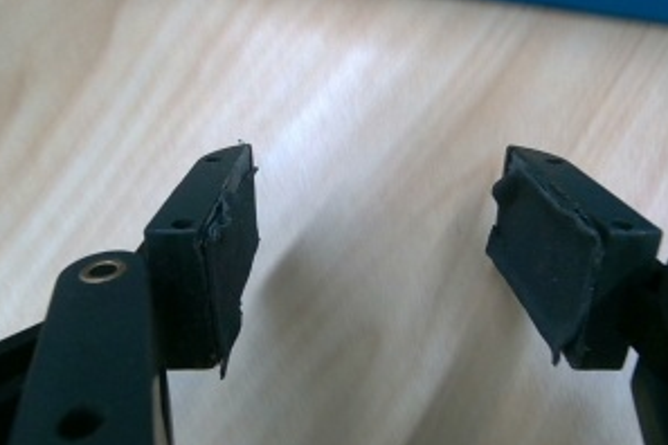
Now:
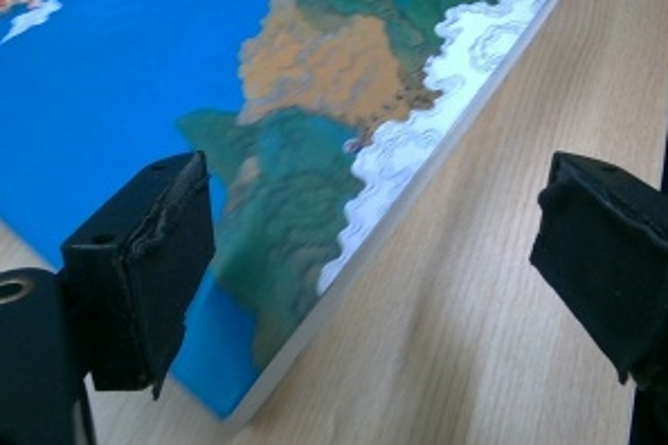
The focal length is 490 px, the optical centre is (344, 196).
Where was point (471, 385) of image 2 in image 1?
out of view
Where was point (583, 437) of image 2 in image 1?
out of view
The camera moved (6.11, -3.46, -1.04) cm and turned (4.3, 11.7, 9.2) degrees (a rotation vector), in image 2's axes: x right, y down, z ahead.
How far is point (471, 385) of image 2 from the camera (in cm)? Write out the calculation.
Match in image 1: out of view, so can't triangulate
Depth ≈ 12.6 cm
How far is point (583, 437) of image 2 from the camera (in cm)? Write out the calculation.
Match in image 1: out of view, so can't triangulate
Depth ≈ 12.0 cm
